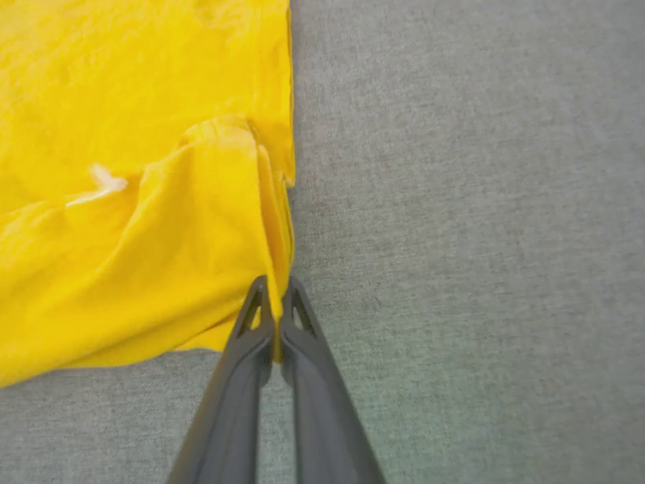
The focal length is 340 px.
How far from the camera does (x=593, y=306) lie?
12.6 centimetres

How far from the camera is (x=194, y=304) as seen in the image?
0.347ft

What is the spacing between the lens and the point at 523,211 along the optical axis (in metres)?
0.133

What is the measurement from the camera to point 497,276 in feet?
0.413

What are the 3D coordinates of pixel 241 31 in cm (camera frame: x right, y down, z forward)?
(-3.7, -9.7, 15.1)

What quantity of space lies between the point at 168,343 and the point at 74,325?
1.27 inches

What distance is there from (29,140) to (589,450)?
0.806 feet

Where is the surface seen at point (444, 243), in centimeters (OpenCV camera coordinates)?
(4.3, 0.1, 12.8)

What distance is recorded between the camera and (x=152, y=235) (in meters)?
0.101

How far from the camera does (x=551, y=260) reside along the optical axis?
0.129m

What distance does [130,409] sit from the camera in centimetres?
10.8

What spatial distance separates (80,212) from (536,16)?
216 mm

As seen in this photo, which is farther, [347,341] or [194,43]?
[194,43]

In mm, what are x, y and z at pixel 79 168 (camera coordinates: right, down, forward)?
(-103, -31, 130)

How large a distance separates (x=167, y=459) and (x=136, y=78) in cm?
15.8

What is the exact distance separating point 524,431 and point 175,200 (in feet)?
0.443

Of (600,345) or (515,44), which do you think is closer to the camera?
(600,345)

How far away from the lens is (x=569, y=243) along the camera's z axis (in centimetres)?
13.1

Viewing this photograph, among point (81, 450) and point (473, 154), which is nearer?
point (81, 450)

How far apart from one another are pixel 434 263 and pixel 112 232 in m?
0.117

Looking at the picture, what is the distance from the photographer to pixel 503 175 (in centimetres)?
13.7
